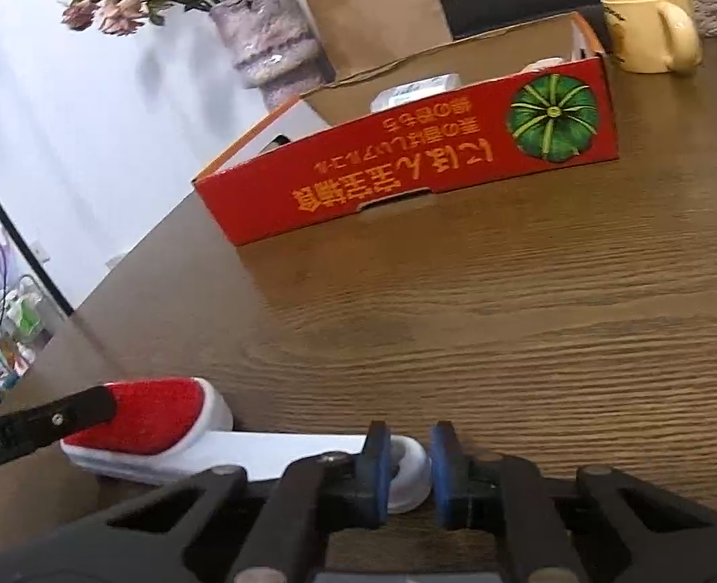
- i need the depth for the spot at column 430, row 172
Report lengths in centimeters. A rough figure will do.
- 33 cm
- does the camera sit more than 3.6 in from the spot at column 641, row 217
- yes
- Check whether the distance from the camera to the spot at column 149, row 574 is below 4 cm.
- no
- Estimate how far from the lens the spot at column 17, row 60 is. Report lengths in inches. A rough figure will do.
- 39 in
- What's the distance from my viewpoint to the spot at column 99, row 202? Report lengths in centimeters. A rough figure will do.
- 123 cm
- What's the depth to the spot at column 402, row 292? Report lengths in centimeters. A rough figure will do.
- 27 cm
